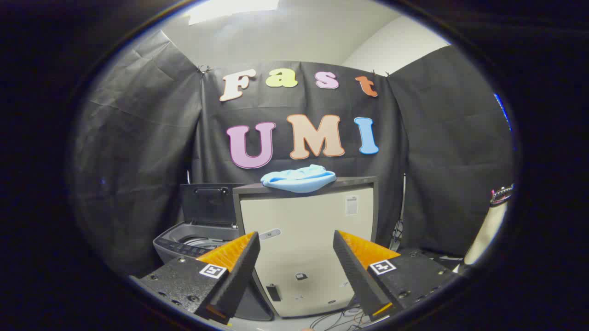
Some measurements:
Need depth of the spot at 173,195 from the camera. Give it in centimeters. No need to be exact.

From the lens, the spot at 173,195 is about 64 centimetres away.

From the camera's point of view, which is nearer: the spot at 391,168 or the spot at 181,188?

When the spot at 391,168 and the spot at 181,188 are compared by distance to the camera, the closer is the spot at 181,188.

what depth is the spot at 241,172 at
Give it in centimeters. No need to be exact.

The spot at 241,172 lies at roughly 85 centimetres from the camera.

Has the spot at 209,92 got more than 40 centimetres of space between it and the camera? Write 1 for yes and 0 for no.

1

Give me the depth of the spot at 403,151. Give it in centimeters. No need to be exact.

The distance from the camera to the spot at 403,151 is 92 centimetres.

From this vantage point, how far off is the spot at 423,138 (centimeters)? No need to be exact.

In camera coordinates, the spot at 423,138 has a depth of 77 centimetres.

